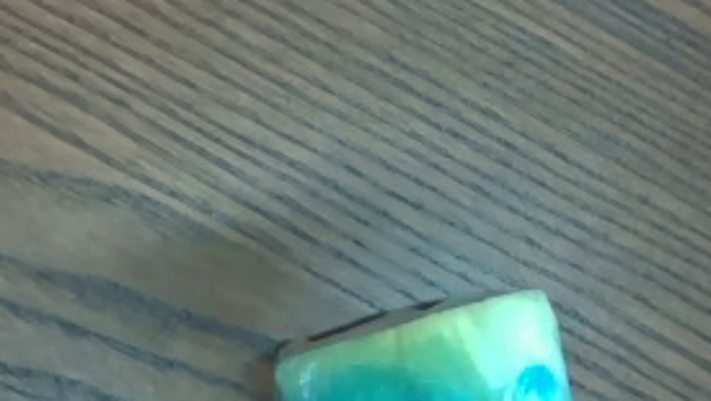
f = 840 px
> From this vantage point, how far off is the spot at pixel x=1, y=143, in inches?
6.7 inches
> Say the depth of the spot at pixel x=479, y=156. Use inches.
7.2 inches
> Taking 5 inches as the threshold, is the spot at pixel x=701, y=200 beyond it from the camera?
Yes
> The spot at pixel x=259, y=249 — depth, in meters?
0.173 meters
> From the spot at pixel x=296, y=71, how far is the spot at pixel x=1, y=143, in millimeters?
63 millimeters
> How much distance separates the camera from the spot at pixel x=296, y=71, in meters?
0.182 meters
